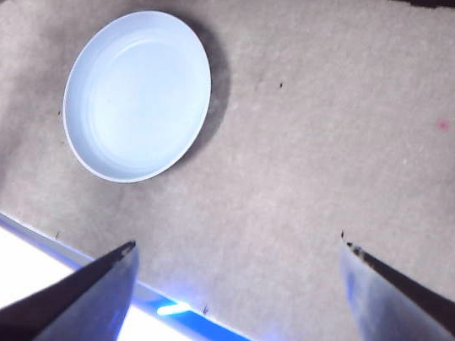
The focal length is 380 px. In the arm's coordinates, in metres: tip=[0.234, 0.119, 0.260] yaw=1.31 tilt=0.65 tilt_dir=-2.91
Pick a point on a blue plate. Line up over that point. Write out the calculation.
Blue plate: at (137, 94)
Spot straight below the gripper: (332, 253)
Error right in the picture ≈ -0.223 m
Error up in the picture ≈ 0.186 m
Picture right, in the arm's axes = (cos(yaw), sin(yaw)) = (cos(1.31), sin(1.31)) = (0.258, 0.966)
Picture up, in the arm's axes = (-sin(yaw), cos(yaw)) = (-0.966, 0.258)
Move = error right × picture right + error up × picture up = -0.223 × (0.258, 0.966) + 0.186 × (-0.966, 0.258) = (-0.237, -0.167) m
New position = tip + move = (0.234, 0.119) + (-0.237, -0.167) = (-0.003, -0.048) m
Length of the move = √((-0.237)² + (-0.167)²) = 0.290 m
Already lined up (within 0.02 m)? 0.290 ≥ 0.02, so no
